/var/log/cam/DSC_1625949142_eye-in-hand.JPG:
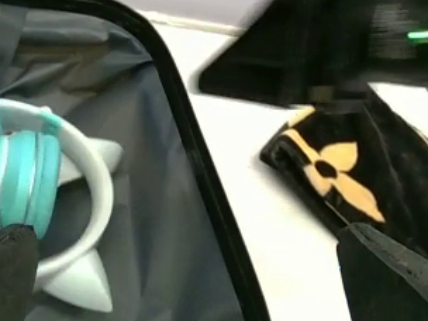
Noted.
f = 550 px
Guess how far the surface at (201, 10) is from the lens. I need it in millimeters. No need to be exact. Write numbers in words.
Seven hundred ninety-one millimetres
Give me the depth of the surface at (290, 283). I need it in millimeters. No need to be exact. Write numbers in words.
Five hundred sixty-three millimetres
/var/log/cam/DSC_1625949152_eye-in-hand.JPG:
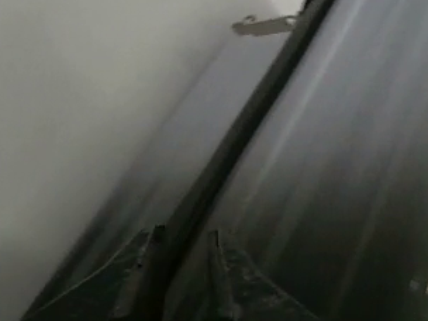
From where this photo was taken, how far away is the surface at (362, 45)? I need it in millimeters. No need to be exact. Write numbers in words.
Two hundred two millimetres
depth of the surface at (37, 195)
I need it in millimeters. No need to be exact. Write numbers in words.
Three hundred thirteen millimetres
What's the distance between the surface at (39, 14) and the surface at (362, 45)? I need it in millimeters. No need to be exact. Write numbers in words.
One hundred ninety-eight millimetres
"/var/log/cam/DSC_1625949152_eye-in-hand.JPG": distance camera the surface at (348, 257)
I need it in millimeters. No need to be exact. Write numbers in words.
One hundred sixty-six millimetres
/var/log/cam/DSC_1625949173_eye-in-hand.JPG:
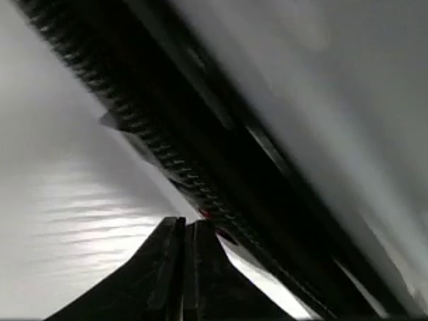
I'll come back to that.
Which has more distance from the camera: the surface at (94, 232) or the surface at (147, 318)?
The surface at (94, 232)
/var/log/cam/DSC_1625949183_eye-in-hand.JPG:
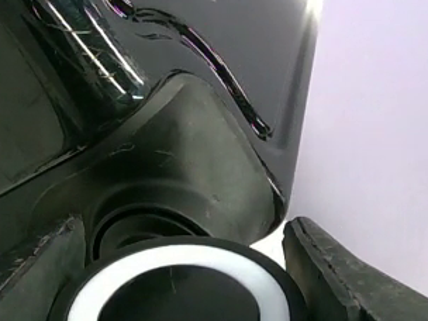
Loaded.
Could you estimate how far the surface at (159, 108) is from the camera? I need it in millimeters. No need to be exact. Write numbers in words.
One hundred sixty-seven millimetres
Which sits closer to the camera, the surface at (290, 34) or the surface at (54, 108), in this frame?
The surface at (54, 108)
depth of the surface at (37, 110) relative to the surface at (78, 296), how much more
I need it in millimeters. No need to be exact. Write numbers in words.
Forty-five millimetres
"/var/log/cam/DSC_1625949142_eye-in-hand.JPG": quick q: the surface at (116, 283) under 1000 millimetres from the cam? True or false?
True
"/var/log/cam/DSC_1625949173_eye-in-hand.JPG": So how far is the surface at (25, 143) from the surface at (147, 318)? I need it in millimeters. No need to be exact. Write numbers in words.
One hundred twenty-eight millimetres
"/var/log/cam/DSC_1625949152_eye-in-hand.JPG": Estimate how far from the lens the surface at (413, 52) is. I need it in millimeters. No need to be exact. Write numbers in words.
One hundred ninety-two millimetres
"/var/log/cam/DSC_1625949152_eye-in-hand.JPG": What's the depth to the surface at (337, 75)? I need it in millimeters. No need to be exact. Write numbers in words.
Two hundred millimetres
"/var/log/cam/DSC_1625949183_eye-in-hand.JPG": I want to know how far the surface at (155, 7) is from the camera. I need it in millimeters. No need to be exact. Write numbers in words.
One hundred eighty-four millimetres
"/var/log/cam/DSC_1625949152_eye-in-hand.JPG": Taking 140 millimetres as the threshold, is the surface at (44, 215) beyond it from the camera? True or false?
True
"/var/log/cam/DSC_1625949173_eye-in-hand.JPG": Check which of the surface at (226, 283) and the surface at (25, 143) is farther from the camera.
The surface at (25, 143)
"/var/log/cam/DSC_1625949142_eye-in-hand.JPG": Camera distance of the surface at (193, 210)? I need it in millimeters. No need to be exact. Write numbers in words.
Four hundred forty-six millimetres
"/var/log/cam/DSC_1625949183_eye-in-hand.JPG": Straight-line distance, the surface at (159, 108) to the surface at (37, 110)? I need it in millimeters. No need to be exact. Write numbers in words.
Thirty-six millimetres
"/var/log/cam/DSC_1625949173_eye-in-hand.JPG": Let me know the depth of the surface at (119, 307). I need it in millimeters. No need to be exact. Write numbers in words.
Eighty-six millimetres
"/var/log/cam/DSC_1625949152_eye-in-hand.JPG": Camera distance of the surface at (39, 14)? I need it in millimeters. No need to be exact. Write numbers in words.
Three hundred seventeen millimetres
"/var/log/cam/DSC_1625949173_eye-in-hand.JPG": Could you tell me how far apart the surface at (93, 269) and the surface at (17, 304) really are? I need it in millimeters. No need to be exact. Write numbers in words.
Thirty millimetres
